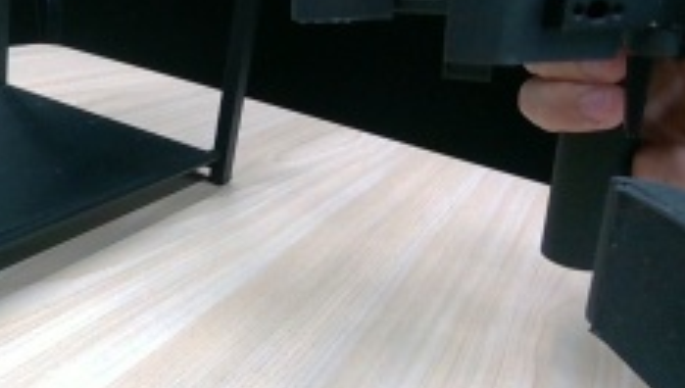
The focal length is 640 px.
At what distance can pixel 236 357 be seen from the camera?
0.697 feet

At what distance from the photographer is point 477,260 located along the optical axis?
0.324 meters

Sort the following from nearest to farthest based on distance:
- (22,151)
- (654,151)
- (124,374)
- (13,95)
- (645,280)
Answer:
(645,280)
(124,374)
(654,151)
(22,151)
(13,95)

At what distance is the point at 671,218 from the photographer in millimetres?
98

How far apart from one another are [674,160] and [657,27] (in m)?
0.099

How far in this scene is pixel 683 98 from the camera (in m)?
0.249

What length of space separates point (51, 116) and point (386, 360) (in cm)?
25.6

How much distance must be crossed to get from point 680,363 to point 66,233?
23.1cm

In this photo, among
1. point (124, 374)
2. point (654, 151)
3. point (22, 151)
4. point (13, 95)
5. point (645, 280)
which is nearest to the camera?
point (645, 280)

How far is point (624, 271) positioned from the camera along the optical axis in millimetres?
111

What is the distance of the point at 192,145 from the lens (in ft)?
1.188

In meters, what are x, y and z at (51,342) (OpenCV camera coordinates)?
(-0.093, 0.048, 0.195)

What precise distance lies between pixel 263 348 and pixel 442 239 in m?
0.143

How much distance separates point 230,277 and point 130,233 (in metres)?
0.053

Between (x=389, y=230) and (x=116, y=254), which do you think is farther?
(x=389, y=230)

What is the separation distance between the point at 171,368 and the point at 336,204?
170mm

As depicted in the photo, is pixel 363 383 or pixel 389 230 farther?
pixel 389 230

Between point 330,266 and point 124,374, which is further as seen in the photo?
point 330,266

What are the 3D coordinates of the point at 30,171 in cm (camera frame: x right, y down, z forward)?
(-15.0, -1.0, 28.8)

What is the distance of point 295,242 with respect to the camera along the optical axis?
0.300m

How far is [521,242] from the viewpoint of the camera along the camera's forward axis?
35.7 centimetres

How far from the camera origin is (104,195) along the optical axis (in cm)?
26.6

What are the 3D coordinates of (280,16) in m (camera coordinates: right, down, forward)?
(-0.111, -0.317, 1.121)
